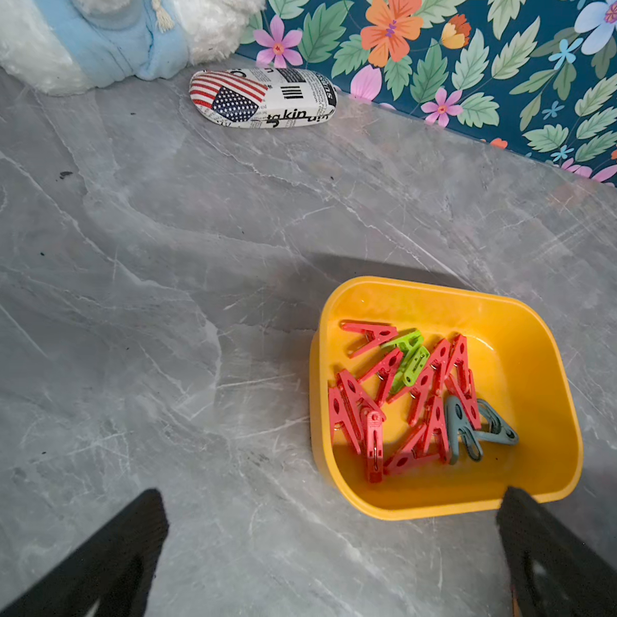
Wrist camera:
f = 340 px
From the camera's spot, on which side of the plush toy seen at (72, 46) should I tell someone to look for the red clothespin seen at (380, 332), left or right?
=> right
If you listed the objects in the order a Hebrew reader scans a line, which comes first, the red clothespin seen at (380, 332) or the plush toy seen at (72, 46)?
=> the red clothespin
